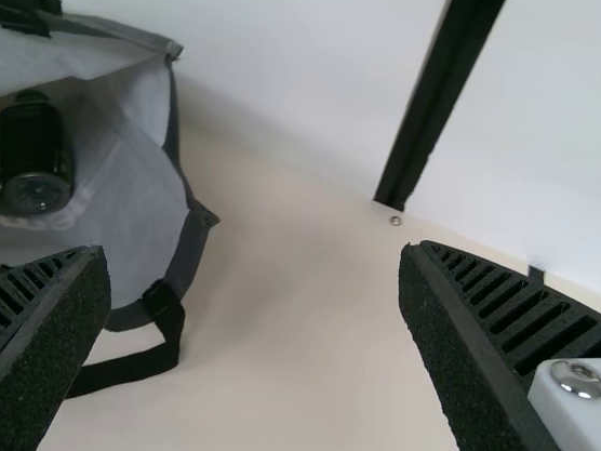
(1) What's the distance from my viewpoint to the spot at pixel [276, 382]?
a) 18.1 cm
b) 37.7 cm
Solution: b) 37.7 cm
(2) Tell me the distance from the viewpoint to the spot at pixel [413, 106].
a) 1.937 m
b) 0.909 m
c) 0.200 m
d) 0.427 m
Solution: d) 0.427 m
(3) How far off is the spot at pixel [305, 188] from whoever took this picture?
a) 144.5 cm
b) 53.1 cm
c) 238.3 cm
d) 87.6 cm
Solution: b) 53.1 cm
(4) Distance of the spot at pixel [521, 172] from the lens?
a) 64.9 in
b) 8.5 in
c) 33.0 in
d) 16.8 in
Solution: d) 16.8 in
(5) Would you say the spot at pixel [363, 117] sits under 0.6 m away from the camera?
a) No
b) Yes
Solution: b) Yes
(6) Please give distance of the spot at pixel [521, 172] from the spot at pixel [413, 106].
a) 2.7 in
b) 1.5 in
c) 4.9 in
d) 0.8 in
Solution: c) 4.9 in
